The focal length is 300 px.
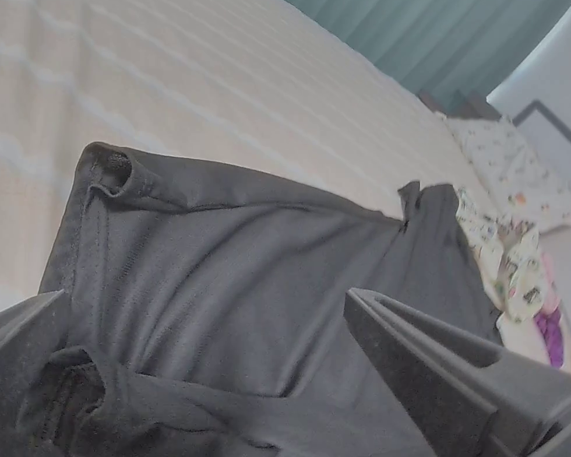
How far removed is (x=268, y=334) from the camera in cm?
19.6

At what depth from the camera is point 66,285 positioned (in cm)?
12.3

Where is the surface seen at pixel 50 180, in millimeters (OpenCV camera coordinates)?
(-135, -22, 140)

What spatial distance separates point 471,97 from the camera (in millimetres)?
1645

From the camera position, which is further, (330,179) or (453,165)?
(453,165)

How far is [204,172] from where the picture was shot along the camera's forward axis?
214 millimetres

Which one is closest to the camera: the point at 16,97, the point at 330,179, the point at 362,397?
the point at 16,97

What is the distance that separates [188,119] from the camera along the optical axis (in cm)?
25.2

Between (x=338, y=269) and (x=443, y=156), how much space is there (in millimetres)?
834

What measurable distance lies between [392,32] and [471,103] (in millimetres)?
650

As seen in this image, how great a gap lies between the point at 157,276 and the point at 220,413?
79 millimetres

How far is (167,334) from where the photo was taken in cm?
14.9

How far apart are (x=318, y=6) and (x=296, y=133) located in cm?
133.0

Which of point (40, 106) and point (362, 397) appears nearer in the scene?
point (40, 106)

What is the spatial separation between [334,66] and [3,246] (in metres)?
0.802

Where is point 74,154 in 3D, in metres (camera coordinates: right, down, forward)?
(-0.134, -0.042, 0.158)

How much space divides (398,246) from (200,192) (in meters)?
0.260

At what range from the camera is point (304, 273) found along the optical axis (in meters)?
0.246

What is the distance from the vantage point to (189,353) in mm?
151

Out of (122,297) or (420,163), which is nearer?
(122,297)

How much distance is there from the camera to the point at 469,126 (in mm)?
1350

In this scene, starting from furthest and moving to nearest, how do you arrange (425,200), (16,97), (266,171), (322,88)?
(322,88) → (425,200) → (266,171) → (16,97)

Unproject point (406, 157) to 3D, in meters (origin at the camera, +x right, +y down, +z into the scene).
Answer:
(0.265, -0.141, 0.639)
